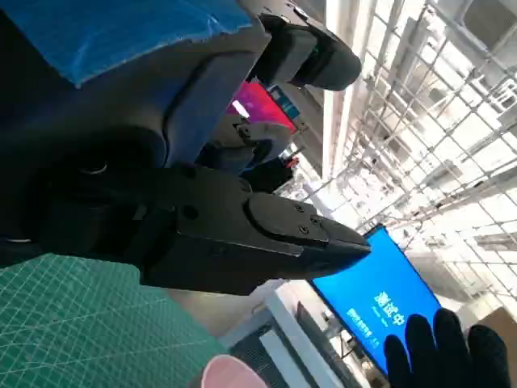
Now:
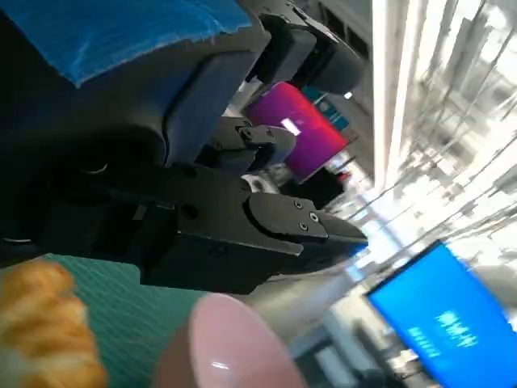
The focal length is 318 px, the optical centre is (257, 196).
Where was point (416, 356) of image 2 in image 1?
[352, 336]
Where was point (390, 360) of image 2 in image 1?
[330, 341]
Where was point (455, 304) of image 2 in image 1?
[389, 285]
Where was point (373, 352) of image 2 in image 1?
[315, 333]
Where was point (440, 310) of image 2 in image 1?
[377, 291]
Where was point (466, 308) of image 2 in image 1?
[399, 289]
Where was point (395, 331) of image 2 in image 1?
[334, 314]
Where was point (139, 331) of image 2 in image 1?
[47, 316]
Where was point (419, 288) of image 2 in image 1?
[359, 271]
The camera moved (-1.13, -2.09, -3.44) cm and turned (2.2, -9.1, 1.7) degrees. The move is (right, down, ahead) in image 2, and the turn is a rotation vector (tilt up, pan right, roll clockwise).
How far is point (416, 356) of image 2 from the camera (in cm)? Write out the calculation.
In image 1: (352, 336)
Lens distortion: small
With the camera's turn undone = (352, 336) rotated by (-2.2, 9.1, -1.7) degrees = (417, 357)
Disparity in x = 417 - 416 = 1 px, too small to triangulate
Depth ≈ 108.5 cm
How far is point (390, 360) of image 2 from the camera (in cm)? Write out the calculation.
In image 1: (330, 341)
Lens distortion: small
With the camera's turn undone = (330, 341) rotated by (-2.2, 9.1, -1.7) degrees = (393, 361)
Disparity in x = 393 - 390 = 3 px, too small to triangulate
Depth ≈ 117.8 cm
